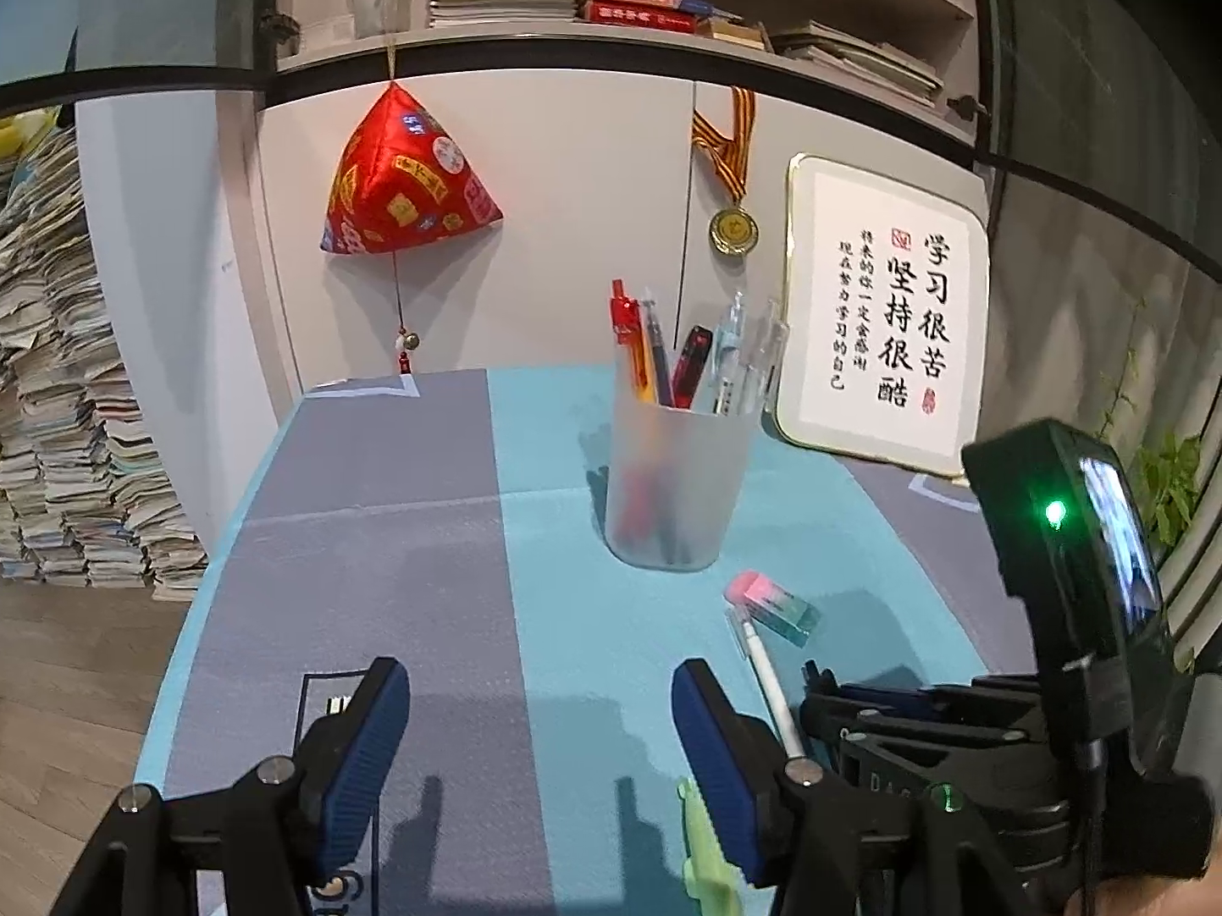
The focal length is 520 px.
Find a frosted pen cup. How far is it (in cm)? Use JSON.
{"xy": [678, 466], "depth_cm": 22.3}
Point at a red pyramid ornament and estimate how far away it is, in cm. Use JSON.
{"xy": [406, 187], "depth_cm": 38.0}
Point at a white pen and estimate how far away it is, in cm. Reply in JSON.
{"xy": [739, 619], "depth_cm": 23.9}
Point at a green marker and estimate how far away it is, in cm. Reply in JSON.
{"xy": [711, 883], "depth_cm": 14.6}
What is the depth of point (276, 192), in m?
0.463
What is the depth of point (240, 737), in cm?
18.7
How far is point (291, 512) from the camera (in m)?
0.299
